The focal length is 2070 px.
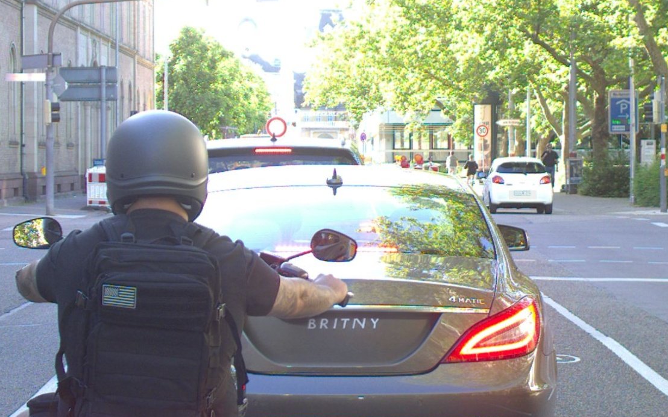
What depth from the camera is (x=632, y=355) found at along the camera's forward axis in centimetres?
1544

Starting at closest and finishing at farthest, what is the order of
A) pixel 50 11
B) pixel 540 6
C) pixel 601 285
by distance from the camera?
1. pixel 601 285
2. pixel 50 11
3. pixel 540 6

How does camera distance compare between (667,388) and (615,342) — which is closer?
(667,388)

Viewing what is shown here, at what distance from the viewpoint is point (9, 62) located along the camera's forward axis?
55361 mm

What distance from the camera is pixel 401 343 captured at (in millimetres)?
8011

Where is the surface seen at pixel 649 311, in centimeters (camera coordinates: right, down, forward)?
(304, 99, 1997)

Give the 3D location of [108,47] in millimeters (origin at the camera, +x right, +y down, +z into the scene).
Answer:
(-8073, -5756, 74138)

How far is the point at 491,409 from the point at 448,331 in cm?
34

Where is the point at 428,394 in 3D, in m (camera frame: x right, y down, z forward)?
(0.37, 0.71, 8.01)

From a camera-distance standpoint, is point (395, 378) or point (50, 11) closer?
point (395, 378)

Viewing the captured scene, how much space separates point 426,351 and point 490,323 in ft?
0.89

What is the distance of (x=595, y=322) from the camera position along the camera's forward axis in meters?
18.4

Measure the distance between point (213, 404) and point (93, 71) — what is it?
60.5m

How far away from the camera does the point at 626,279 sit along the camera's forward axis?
24.8 meters

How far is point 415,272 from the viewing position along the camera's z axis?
26.6ft

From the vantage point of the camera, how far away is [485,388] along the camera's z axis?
7979mm

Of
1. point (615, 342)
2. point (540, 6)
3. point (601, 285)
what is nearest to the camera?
point (615, 342)

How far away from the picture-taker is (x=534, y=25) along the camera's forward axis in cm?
7139

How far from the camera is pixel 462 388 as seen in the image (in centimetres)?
792

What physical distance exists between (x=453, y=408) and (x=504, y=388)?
242 millimetres

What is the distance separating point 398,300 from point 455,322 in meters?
0.24

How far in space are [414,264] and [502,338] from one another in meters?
0.44
